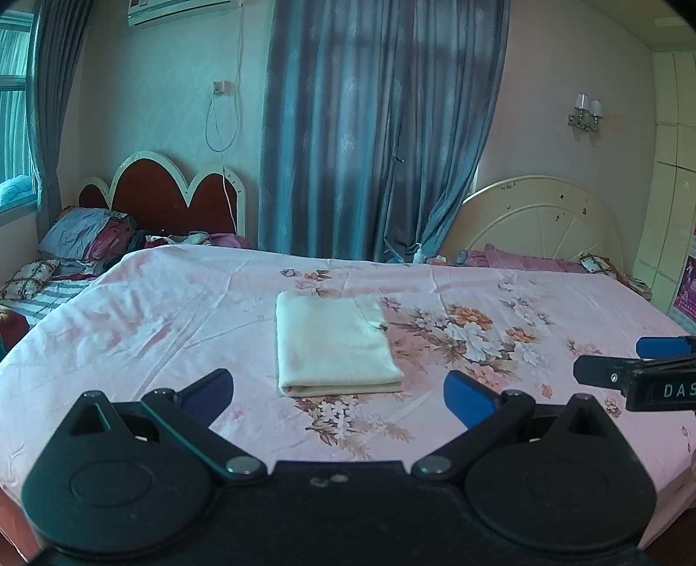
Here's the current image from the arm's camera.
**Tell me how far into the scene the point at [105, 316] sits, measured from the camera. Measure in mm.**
520 millimeters or so.

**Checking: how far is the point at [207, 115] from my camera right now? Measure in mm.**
1683 millimeters.

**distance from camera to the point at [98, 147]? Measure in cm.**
It's roughly 168.1 centimeters from the lens.

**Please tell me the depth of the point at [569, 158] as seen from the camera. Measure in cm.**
Around 172.5 centimeters.

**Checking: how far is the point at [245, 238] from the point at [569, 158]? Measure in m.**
approx 2.327 meters

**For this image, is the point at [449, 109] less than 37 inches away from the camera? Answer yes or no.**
No.

